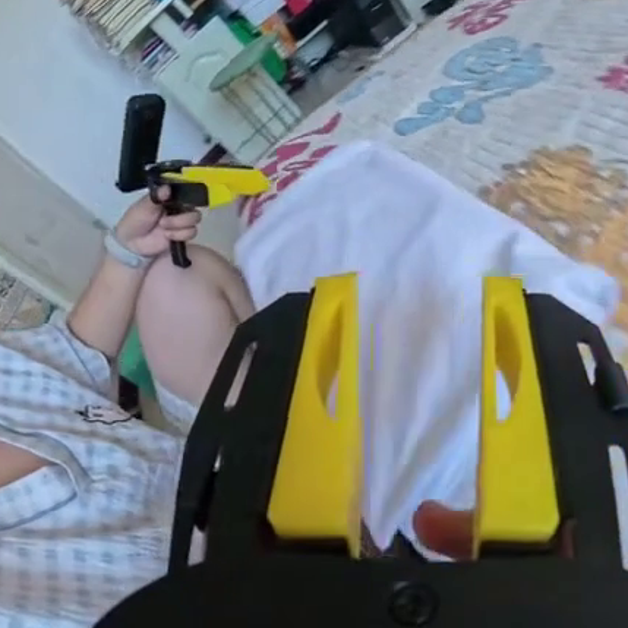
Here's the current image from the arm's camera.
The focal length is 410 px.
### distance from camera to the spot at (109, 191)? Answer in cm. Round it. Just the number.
230

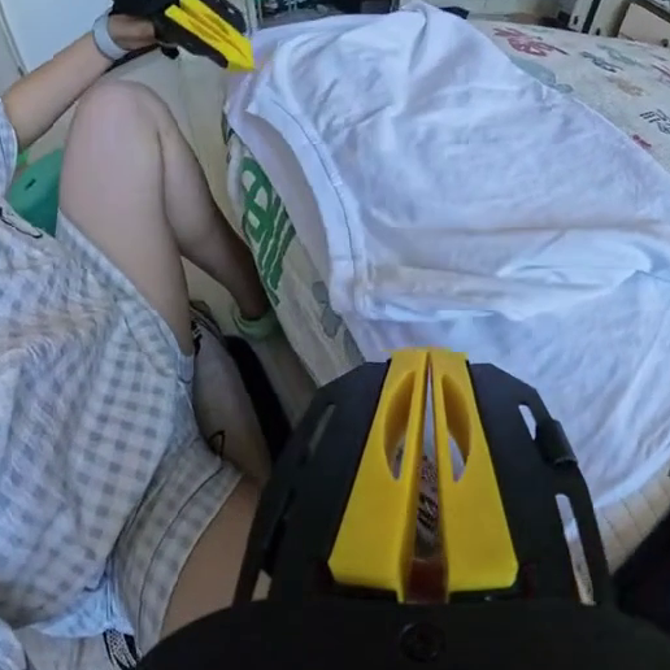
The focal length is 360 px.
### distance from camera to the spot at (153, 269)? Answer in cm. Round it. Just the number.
44

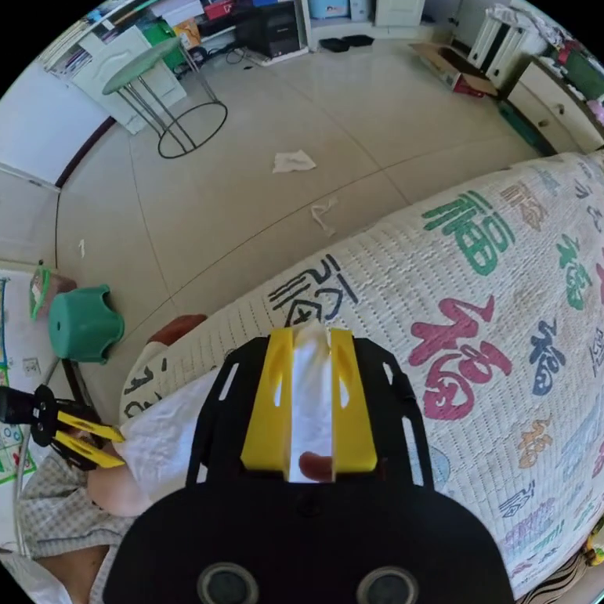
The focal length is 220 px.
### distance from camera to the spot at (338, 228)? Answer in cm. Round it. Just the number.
64

